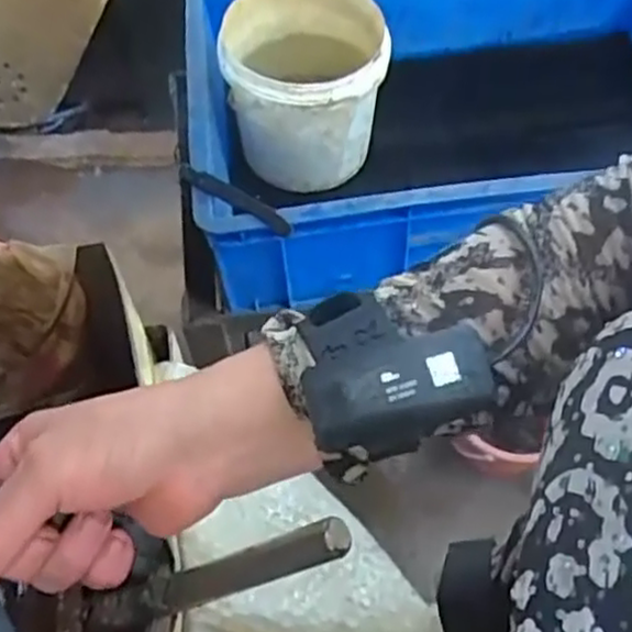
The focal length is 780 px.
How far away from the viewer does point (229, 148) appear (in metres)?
0.798

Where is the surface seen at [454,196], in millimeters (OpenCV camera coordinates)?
(116, -100, 651)

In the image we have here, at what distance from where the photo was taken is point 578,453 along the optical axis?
0.753ft

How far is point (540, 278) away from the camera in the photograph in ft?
1.047

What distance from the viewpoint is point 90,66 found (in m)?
1.608

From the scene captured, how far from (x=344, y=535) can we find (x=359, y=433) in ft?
0.336

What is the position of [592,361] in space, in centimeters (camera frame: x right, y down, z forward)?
(9.0, 1.5, 25.3)

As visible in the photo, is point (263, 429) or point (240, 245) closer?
point (263, 429)

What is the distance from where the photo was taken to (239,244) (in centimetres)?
66.1

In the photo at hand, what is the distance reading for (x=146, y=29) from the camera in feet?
5.231

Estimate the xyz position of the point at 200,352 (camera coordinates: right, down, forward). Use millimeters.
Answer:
(-113, 35, 757)

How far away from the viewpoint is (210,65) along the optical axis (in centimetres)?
79.5

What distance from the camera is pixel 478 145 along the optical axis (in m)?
0.898

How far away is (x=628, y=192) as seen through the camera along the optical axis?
32.0cm

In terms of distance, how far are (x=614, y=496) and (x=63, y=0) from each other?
1.332m

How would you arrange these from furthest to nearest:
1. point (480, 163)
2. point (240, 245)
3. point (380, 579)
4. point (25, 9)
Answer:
point (25, 9), point (480, 163), point (240, 245), point (380, 579)

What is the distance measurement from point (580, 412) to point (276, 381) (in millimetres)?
123

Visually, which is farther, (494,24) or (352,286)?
(494,24)

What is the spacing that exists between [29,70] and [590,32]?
1009 millimetres

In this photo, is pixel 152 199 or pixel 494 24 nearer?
pixel 494 24

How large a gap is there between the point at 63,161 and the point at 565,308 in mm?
1597

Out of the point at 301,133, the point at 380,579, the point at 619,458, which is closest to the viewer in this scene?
the point at 619,458

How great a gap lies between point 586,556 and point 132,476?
0.174 meters
